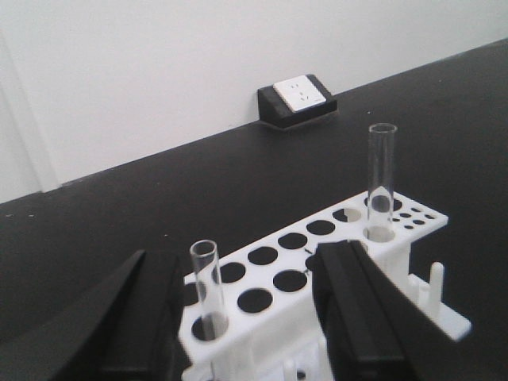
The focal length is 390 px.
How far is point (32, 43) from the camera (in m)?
0.592
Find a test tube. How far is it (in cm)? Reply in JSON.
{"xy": [382, 132], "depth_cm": 26.5}
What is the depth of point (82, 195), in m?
0.630
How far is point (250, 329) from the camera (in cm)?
23.8
